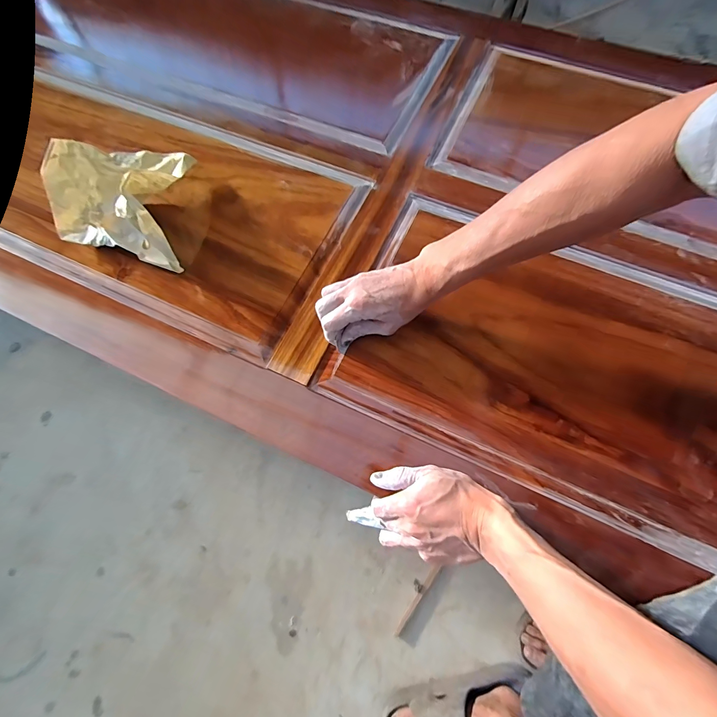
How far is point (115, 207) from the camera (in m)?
0.472
